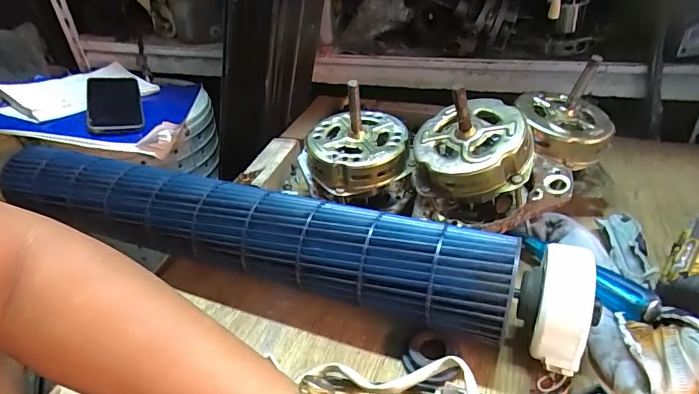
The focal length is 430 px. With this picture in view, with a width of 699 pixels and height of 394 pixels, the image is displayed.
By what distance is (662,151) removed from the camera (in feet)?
1.945

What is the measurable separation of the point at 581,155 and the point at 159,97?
0.683m

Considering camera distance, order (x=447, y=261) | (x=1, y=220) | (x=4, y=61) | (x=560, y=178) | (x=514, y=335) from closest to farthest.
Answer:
1. (x=1, y=220)
2. (x=447, y=261)
3. (x=514, y=335)
4. (x=560, y=178)
5. (x=4, y=61)

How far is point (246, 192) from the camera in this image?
420 mm

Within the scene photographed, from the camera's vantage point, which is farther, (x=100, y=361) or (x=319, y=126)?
(x=319, y=126)

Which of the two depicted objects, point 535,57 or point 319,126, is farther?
point 535,57

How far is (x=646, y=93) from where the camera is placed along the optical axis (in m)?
0.633

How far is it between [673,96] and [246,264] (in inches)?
25.16

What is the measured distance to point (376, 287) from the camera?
1.145ft

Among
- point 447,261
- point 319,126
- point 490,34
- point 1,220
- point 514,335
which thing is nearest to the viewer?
point 1,220

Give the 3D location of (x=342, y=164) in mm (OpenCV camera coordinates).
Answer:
(-8, -34, 445)

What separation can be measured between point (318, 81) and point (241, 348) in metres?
0.608

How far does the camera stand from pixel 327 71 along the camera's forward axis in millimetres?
769

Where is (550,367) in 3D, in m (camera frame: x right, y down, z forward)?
(0.146, 0.124, 0.314)

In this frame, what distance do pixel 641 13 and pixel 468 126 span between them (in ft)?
1.324

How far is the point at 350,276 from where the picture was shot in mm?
355

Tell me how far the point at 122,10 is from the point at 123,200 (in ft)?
2.164

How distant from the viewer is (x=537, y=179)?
450mm

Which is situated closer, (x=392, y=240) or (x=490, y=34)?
(x=392, y=240)

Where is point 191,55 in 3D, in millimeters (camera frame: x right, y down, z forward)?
(-303, -271, 829)

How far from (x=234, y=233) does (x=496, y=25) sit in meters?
0.522

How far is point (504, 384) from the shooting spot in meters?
0.334

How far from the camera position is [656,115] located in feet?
2.054
